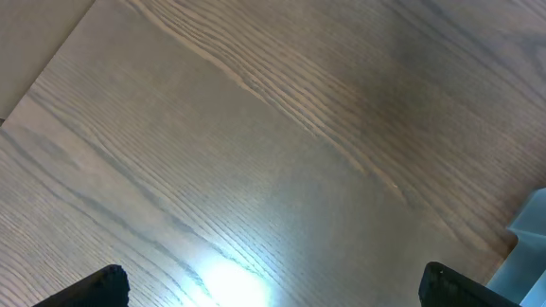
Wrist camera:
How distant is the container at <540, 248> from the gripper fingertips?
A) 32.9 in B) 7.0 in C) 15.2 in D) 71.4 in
C
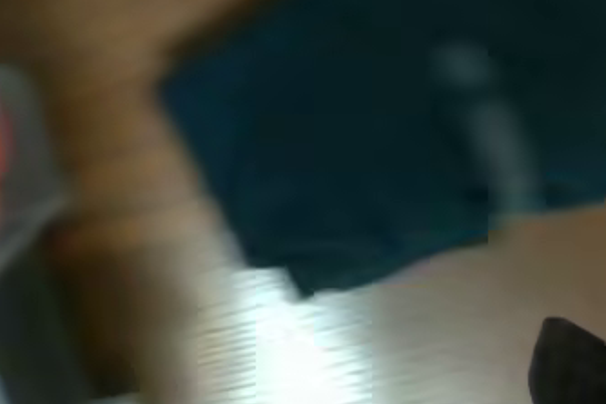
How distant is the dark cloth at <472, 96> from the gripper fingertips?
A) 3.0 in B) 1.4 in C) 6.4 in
C
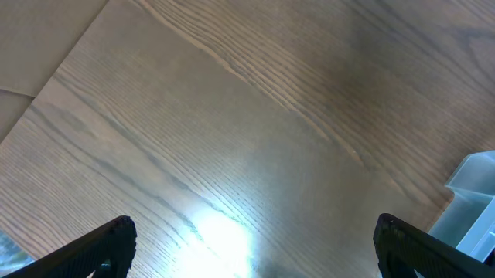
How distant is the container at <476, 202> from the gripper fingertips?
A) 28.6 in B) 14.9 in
B
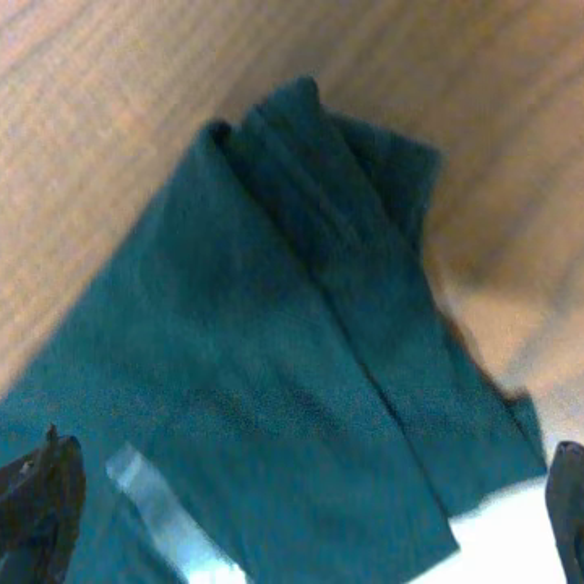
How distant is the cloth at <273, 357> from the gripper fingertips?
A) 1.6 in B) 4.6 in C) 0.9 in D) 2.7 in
D
